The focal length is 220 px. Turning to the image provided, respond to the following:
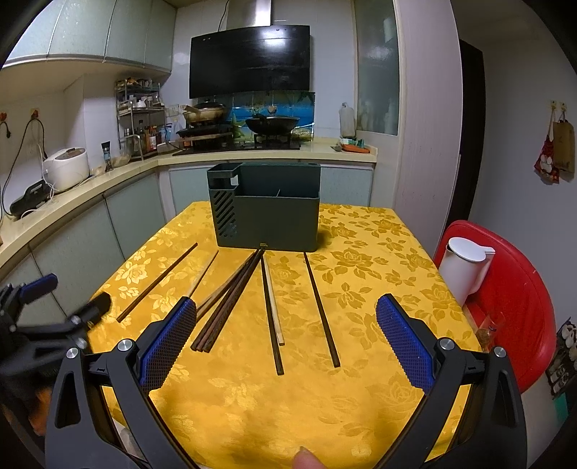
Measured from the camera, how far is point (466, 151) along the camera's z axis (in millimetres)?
1331

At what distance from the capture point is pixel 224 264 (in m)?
0.41

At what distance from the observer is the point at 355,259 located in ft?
1.39

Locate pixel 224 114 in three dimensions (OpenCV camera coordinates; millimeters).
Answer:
(-389, -759, 1196)

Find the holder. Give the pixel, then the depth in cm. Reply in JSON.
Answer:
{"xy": [267, 217], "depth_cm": 41.6}

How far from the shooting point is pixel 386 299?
0.10 meters

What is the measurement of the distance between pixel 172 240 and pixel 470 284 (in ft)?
2.70

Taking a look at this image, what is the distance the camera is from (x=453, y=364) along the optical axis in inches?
1.98

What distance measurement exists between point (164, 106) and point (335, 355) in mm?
1878

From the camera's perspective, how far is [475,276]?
18.07 inches

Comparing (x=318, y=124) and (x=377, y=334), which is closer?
(x=377, y=334)

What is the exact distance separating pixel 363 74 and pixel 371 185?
0.78 metres

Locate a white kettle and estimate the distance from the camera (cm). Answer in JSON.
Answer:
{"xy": [465, 267], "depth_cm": 45.8}

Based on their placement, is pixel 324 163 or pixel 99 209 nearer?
pixel 99 209

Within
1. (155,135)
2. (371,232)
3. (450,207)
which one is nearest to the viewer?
(371,232)

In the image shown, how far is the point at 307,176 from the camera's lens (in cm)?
41.3

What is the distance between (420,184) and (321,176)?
491 millimetres

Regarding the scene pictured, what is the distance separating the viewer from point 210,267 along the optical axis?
396 millimetres

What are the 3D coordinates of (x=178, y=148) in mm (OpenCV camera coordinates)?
(-778, -637, 1375)

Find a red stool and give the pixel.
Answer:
(523, 325)
